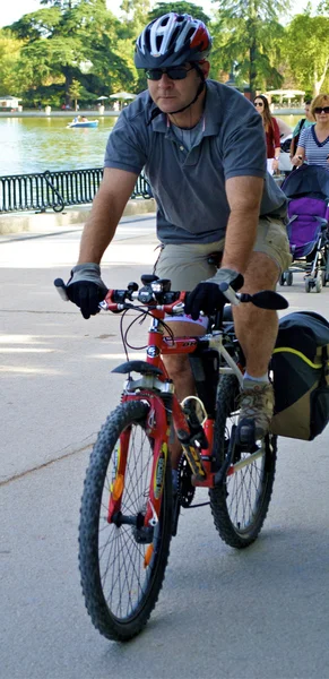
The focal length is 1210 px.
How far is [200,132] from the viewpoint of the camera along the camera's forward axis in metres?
4.08

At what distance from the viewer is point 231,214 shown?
157 inches

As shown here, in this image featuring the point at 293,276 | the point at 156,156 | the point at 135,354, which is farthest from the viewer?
the point at 293,276

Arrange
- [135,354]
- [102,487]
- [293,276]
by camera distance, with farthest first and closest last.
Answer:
1. [293,276]
2. [135,354]
3. [102,487]

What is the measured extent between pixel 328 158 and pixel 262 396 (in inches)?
291

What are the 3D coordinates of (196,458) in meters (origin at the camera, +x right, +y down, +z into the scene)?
(0.11, 0.40, 4.04)

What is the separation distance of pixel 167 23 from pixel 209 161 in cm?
49

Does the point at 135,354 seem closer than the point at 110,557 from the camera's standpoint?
No

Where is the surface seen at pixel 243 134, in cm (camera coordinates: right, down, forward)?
(26, -69, 405)

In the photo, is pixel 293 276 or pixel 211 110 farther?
pixel 293 276

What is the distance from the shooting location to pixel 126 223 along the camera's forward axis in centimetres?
1925

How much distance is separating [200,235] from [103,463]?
3.82 feet

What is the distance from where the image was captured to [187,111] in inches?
162

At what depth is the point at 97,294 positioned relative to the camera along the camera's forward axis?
141 inches

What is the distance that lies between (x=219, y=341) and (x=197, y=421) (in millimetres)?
298

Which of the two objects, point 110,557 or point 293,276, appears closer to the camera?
point 110,557

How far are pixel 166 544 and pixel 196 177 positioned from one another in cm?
125

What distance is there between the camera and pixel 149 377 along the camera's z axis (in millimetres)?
3734

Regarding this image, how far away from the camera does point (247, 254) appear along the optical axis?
12.9 ft

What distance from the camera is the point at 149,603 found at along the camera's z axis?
386cm

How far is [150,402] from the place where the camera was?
147 inches

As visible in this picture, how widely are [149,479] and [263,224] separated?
113 cm

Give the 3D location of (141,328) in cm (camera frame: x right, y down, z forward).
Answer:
(-17, -8, 926)
